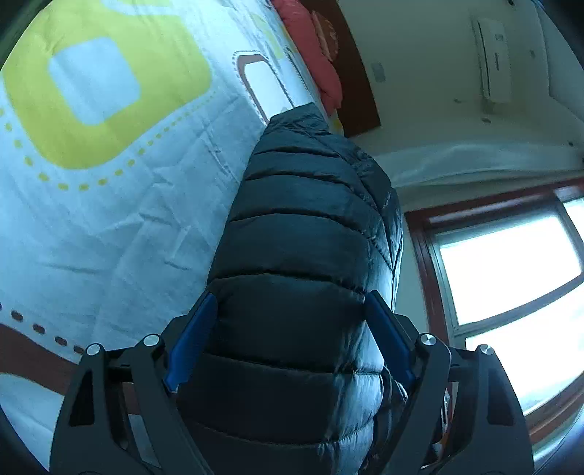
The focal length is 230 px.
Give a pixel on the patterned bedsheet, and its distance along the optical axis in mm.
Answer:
(120, 219), 97 mm

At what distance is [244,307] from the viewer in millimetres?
109

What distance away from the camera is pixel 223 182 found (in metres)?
0.202

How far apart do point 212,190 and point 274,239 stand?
0.092 meters

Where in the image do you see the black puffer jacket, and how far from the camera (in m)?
(310, 234), 0.129 m

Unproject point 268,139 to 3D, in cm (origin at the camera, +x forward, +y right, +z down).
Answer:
(21.9, -2.6, -10.2)

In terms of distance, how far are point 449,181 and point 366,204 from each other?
1.063 metres

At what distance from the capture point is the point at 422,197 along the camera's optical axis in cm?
105.9

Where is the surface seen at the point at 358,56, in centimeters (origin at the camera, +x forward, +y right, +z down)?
(123.8, 50.2, -137.4)

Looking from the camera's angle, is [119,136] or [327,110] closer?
[119,136]

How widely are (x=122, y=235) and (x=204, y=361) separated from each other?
0.269ft

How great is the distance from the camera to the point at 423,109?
1513 millimetres

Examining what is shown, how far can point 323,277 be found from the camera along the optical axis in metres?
0.115

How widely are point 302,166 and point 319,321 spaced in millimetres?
119

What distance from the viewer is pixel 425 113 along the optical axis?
1.534 metres

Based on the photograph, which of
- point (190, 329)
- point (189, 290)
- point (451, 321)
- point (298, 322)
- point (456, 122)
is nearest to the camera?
point (190, 329)

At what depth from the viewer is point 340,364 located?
93mm

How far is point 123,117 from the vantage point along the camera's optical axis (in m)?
0.096

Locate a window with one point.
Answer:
[511,263]

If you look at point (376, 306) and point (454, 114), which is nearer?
point (376, 306)
